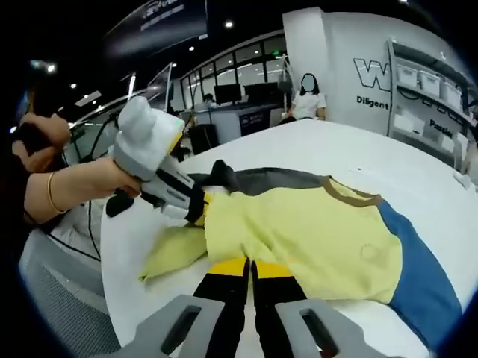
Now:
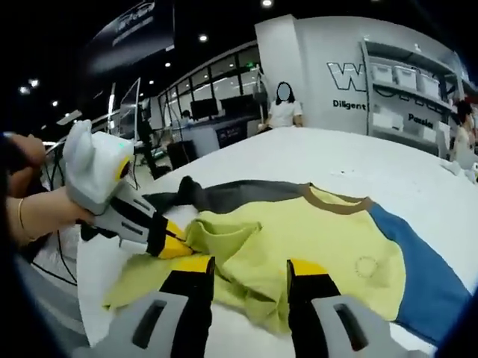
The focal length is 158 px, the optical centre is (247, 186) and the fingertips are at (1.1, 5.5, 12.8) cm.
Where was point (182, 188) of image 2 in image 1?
[215, 170]
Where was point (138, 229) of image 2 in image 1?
[181, 197]
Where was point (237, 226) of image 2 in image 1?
[265, 208]
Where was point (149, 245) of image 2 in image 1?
[189, 211]
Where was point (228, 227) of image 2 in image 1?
[257, 208]
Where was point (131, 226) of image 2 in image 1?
[176, 194]
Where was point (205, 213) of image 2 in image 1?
[237, 194]
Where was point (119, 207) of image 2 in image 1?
[163, 177]
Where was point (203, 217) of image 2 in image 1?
[235, 197]
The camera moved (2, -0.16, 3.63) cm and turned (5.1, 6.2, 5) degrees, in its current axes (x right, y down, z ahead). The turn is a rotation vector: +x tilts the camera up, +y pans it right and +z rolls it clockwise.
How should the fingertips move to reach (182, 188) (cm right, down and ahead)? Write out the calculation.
Same point in image 1: (215, 170)
Lens distortion: too large to triangulate
Depth by eye ≈ 29.6 cm
Right of the camera ≈ -13.0 cm
Down from the camera ≈ 0.3 cm
From the fingertips = (right, down, depth) - fingertips = (-13.0, 0.3, 29.6) - (1.1, 5.5, 12.8) = (-14.1, -5.2, 16.8) cm
Would closing now pinch that exact spot? no
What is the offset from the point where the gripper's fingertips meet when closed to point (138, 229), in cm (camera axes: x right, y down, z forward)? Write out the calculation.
Same point in image 1: (181, 197)
Lens distortion: too large to triangulate
Depth by eye ≈ 14.2 cm
Right of the camera ≈ -12.3 cm
Down from the camera ≈ 4.8 cm
From the fingertips = (right, down, depth) - fingertips = (-12.3, 4.8, 14.2) - (1.1, 5.5, 12.8) = (-13.4, -0.7, 1.4) cm
Would closing now pinch that exact spot? no
